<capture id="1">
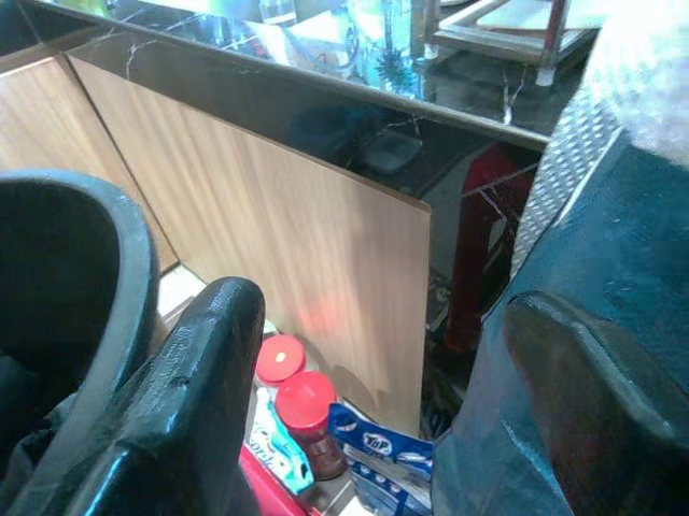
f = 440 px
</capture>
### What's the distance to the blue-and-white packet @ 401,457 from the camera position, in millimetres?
703

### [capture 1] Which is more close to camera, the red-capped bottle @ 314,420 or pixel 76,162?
red-capped bottle @ 314,420

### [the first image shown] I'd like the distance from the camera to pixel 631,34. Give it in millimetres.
142

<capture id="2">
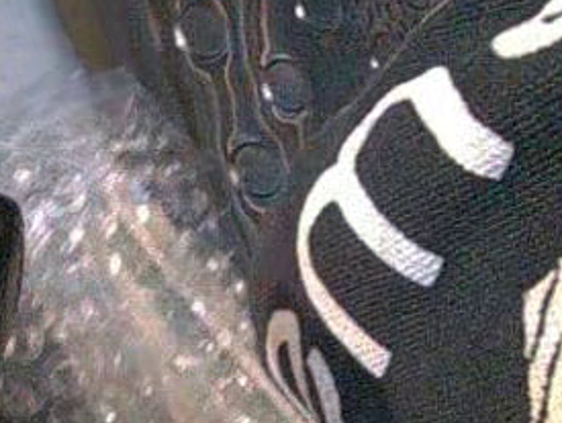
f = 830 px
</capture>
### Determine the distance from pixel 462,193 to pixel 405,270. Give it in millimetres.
13

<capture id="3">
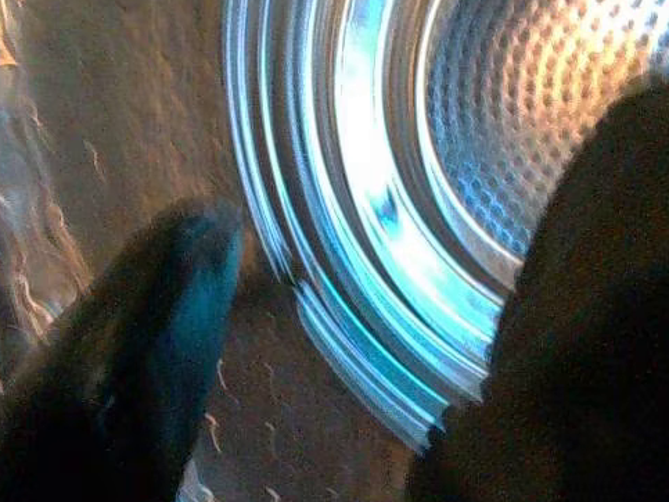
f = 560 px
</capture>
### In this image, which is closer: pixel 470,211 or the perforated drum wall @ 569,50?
perforated drum wall @ 569,50

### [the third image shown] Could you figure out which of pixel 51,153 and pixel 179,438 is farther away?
pixel 51,153

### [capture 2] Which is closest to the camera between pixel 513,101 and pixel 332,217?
pixel 513,101

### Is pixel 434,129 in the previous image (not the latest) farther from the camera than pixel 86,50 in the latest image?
No.

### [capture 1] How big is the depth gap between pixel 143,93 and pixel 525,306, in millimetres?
659

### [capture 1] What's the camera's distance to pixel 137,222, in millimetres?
162

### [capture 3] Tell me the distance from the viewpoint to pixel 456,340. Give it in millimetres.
482

